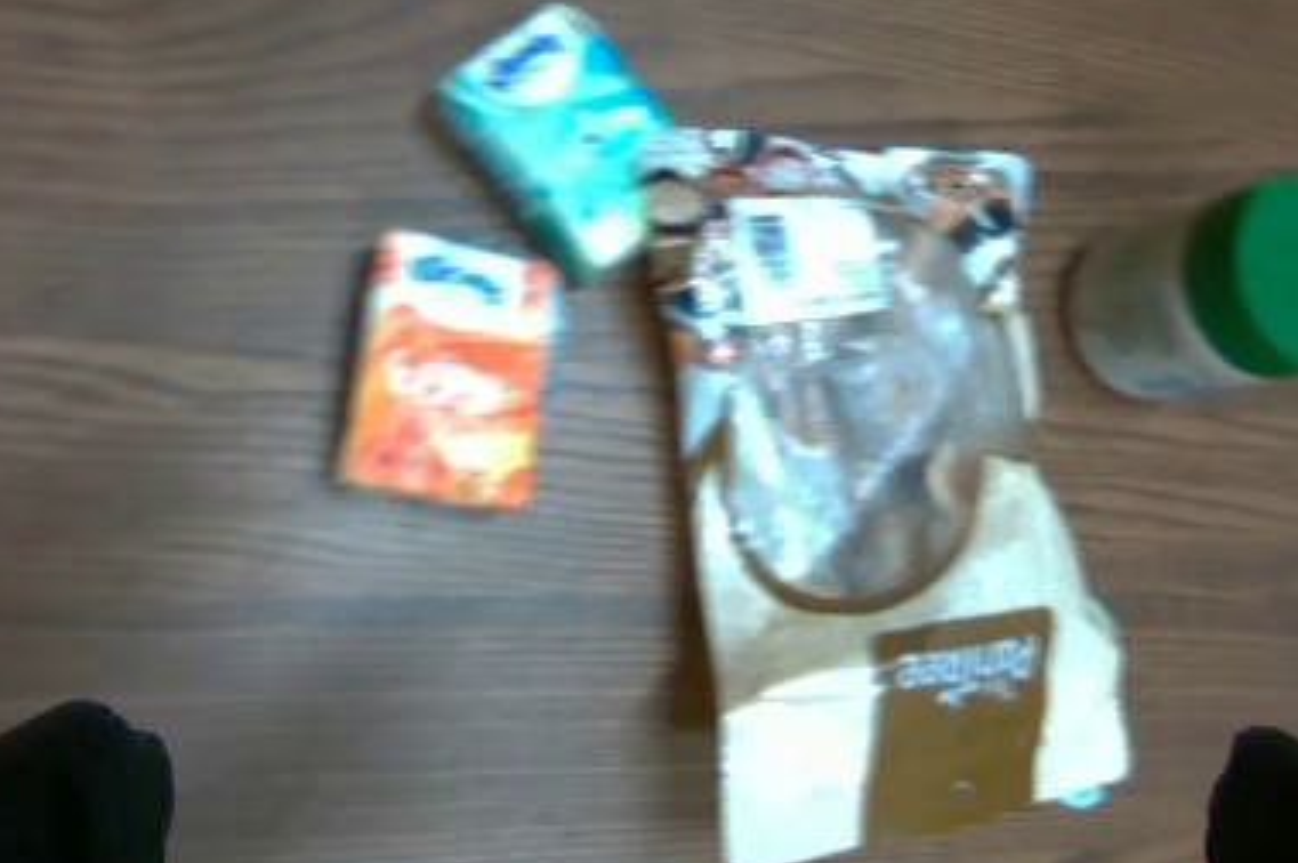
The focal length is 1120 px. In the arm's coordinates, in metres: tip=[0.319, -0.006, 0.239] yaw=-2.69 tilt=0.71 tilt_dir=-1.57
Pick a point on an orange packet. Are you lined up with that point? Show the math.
Orange packet: pixel (446, 368)
Where the gripper would land, going straight down: (376, 625)
Offset right in the picture ≈ 0.013 m
Offset up in the picture ≈ 0.072 m
Picture right, in the arm's axes = (cos(yaw), sin(yaw)) = (cos(-2.69), sin(-2.69)) = (-0.900, -0.436)
Picture up, in the arm's axes = (-sin(yaw), cos(yaw)) = (0.436, -0.900)
Move = offset right · picture right + offset up · picture up = 0.013 · (-0.900, -0.436) + 0.072 · (0.436, -0.900) = (0.020, -0.070) m
Target = tip + move = (0.319, -0.006) + (0.020, -0.070) = (0.339, -0.076) m
Distance to move = √(0.020² + (-0.070)²) = 0.073 m
Lined up (within 0.02 m)? 0.073 ≥ 0.02, so no
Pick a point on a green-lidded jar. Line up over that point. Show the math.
Green-lidded jar: pixel (1231, 296)
Where the gripper would land, going straight down: (376, 625)
Offset right in the picture ≈ 0.253 m
Offset up in the picture ≈ 0.105 m
Picture right, in the arm's axes = (cos(yaw), sin(yaw)) = (cos(-2.69), sin(-2.69)) = (-0.900, -0.436)
Picture up, in the arm's axes = (-sin(yaw), cos(yaw)) = (0.436, -0.900)
Move = offset right · picture right + offset up · picture up = 0.253 · (-0.900, -0.436) + 0.105 · (0.436, -0.900) = (-0.182, -0.205) m
Target = tip + move = (0.319, -0.006) + (-0.182, -0.205) = (0.137, -0.211) m
Distance to move = √((-0.182)² + (-0.205)²) = 0.274 m
Lined up already (within 0.02 m)? 0.274 ≥ 0.02, so no
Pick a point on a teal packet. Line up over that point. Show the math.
Teal packet: pixel (556, 131)
Where the gripper would land, going straight down: (376, 625)
Offset right in the picture ≈ 0.043 m
Offset up in the picture ≈ 0.147 m
Picture right, in the arm's axes = (cos(yaw), sin(yaw)) = (cos(-2.69), sin(-2.69)) = (-0.900, -0.436)
Picture up, in the arm's axes = (-sin(yaw), cos(yaw)) = (0.436, -0.900)
Move = offset right · picture right + offset up · picture up = 0.043 · (-0.900, -0.436) + 0.147 · (0.436, -0.900) = (0.025, -0.151) m
Target = tip + move = (0.319, -0.006) + (0.025, -0.151) = (0.344, -0.157) m
Distance to move = √(0.025² + (-0.151)²) = 0.153 m
Lined up already (within 0.02 m)? 0.153 ≥ 0.02, so no
